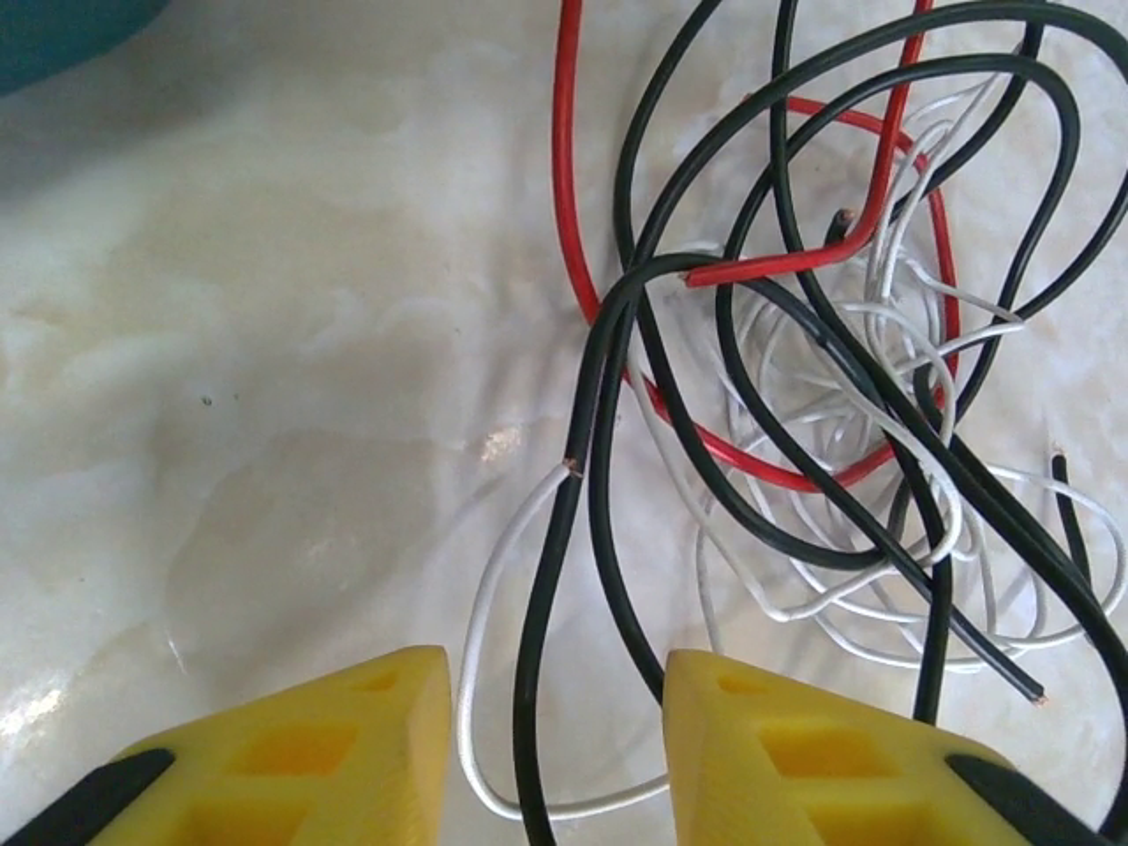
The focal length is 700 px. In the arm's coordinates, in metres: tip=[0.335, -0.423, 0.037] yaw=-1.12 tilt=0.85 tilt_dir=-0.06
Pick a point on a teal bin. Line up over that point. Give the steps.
Teal bin: pixel (48, 36)
Going straight down, the gripper lands at: (524, 675)
Offset right in the picture ~ -0.069 m
Offset up in the picture ~ 0.075 m
Picture right, in the arm's axes = (cos(yaw), sin(yaw)) = (cos(-1.12), sin(-1.12)) = (0.436, -0.900)
Picture up, in the arm's axes = (-sin(yaw), cos(yaw)) = (0.900, 0.436)
Move = offset right * picture right + offset up * picture up = -0.069 * (0.436, -0.900) + 0.075 * (0.900, 0.436) = (0.037, 0.095) m
Target = tip + move = (0.335, -0.423) + (0.037, 0.095) = (0.372, -0.328) m
Length of the move = sqrt(0.037**2 + 0.095**2) = 0.102 m
Lined up before the move (within 0.02 m)? 0.102 >= 0.02, so no
